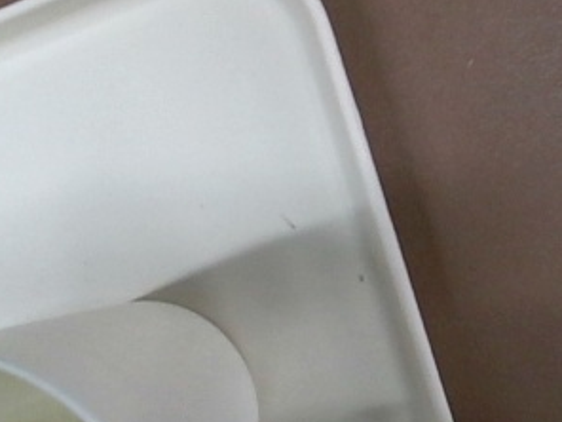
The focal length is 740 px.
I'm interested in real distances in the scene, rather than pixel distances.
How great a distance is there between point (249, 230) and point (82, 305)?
0.053 meters

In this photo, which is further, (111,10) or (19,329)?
(111,10)

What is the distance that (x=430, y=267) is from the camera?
185mm

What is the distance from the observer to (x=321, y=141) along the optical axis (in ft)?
0.605

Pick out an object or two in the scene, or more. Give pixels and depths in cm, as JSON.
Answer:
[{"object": "tray", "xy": [52, 137], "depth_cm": 20.2}]

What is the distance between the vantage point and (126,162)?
198 mm

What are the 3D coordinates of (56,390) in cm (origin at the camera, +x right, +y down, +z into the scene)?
(-3.8, 3.0, 12.4)

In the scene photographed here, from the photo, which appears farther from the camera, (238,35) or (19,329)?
(238,35)

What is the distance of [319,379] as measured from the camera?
0.191 metres

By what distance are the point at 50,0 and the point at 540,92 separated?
4.95 inches

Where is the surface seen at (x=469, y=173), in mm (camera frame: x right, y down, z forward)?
(46, -9, 180)

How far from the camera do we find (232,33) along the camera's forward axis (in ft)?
0.613

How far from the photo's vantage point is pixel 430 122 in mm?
181

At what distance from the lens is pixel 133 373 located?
0.144m

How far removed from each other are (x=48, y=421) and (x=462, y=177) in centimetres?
12.1

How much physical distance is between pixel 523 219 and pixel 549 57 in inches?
1.55

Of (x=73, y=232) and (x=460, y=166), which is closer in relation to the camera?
(x=460, y=166)

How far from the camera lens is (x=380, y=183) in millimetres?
185
